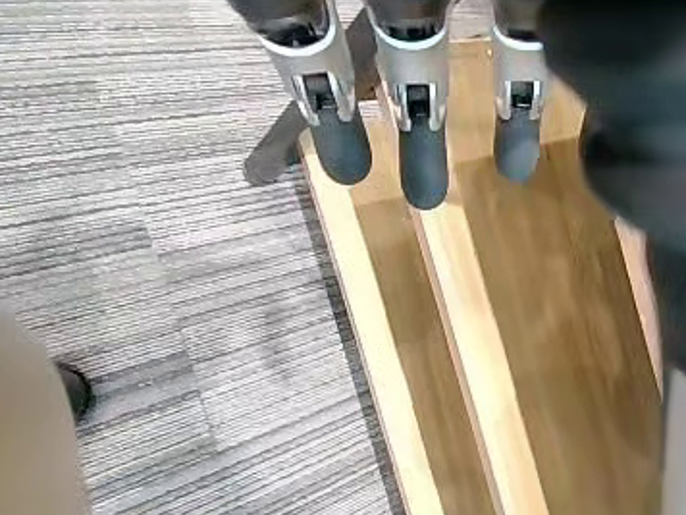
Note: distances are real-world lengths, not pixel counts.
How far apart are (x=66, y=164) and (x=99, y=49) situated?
4.13 inches

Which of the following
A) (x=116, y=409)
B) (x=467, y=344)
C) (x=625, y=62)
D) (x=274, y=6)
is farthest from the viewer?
(x=116, y=409)

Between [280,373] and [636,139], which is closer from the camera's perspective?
[636,139]

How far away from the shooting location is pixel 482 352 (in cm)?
33.0

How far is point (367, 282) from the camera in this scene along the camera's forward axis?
19.52 inches

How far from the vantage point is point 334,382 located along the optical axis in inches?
22.77

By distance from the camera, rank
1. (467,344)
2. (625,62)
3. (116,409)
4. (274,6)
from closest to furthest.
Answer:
1. (625,62)
2. (274,6)
3. (467,344)
4. (116,409)

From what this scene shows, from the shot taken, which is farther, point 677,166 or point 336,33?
point 336,33

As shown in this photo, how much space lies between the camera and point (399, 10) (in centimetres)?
12.3

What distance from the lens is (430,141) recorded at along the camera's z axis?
0.525ft

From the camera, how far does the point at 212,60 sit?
1.896 feet

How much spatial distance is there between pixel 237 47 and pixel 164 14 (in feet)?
0.21

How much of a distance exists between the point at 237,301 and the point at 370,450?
0.646 feet

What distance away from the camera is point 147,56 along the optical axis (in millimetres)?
562

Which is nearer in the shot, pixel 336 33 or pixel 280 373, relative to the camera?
pixel 336 33

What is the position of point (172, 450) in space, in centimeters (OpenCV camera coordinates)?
(-14.0, 16.4, 53.1)

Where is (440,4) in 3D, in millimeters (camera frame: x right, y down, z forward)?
(20, -53, 119)

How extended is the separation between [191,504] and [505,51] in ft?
1.65

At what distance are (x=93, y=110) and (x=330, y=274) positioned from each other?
24.3cm

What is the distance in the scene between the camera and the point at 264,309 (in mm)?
567

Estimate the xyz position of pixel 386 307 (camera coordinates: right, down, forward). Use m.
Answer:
(0.039, 0.043, 0.498)

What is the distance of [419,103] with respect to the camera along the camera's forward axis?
5.99 inches

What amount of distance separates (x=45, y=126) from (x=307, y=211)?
21.9 cm
